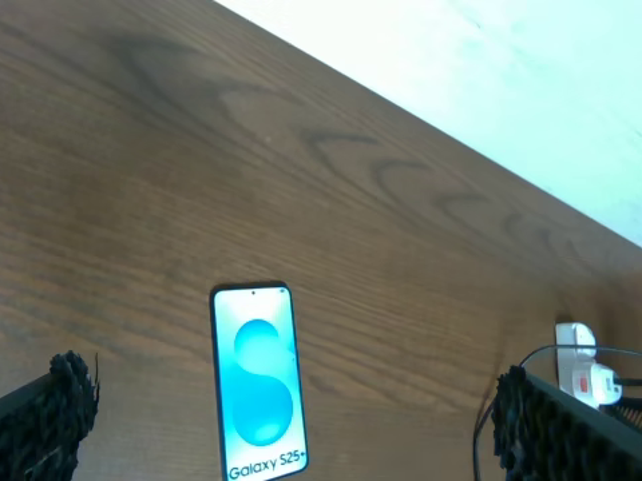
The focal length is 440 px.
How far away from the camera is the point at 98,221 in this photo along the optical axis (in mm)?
323

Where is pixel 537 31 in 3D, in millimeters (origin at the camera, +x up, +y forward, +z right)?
(207, 439, 213)

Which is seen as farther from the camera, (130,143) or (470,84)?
(470,84)

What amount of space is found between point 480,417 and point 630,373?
0.395 metres

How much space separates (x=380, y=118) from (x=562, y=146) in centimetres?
26.8

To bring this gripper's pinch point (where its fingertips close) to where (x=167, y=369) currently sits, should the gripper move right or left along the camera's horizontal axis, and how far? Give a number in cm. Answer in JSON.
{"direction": "left", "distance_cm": 11.2}

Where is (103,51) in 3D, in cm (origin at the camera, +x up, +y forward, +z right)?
(16.0, 35.4, -18.3)

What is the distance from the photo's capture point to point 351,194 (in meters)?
0.476

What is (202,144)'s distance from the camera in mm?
388

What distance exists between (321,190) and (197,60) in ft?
0.571

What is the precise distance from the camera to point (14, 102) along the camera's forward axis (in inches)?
12.06

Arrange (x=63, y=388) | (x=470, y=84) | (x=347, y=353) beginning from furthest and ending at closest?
1. (x=470, y=84)
2. (x=347, y=353)
3. (x=63, y=388)

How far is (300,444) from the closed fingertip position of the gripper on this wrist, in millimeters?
308

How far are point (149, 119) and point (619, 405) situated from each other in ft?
2.193

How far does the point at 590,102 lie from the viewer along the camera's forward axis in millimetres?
525

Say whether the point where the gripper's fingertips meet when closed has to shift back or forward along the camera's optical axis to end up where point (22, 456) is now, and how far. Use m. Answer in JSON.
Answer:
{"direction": "back", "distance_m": 0.020}

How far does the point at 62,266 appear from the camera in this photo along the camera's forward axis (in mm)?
302

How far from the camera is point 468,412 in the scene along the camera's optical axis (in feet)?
1.659

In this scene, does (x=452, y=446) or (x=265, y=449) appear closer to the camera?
(x=265, y=449)

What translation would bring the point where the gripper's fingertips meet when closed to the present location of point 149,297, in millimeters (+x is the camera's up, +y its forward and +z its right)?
(-11, 237, -128)

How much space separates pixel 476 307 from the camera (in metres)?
0.555

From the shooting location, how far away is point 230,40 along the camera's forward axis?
431 mm

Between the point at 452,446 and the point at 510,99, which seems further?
the point at 510,99

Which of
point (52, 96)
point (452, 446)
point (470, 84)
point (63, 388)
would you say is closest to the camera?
point (63, 388)

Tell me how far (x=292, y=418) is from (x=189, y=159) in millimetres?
242

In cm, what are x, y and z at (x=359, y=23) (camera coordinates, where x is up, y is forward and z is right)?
(22.2, 44.5, 3.8)

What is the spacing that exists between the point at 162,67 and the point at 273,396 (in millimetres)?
306
